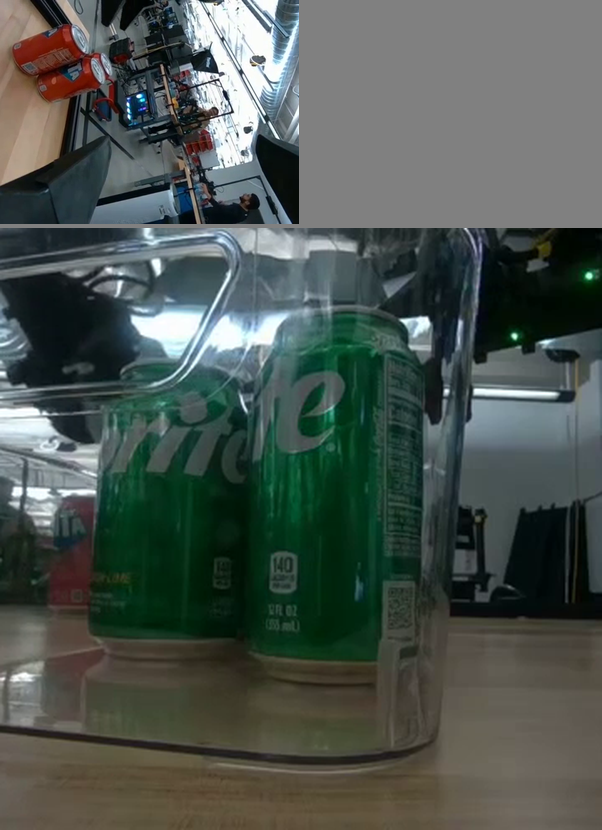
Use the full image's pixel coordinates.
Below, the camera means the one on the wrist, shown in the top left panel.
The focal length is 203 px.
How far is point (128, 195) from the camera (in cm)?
107.1
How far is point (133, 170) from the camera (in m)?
3.168
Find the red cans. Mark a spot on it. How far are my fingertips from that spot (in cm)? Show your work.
Where the fingertips would meet: pixel (180, 145), depth ≈ 10.9 cm
Red cans: pixel (57, 59), depth ≈ 36.8 cm
Forward = object depth − fingertip depth = 36.8 − 10.9 = 25.9 cm
Right of the fingertips ≈ -20.0 cm
Down from the fingertips ≈ -11.3 cm
Straight-line distance = √(forward² + right² + down²) = √(25.9² + (-20.0)² + (-11.3)²) = 34.6 cm
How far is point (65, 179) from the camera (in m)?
0.067
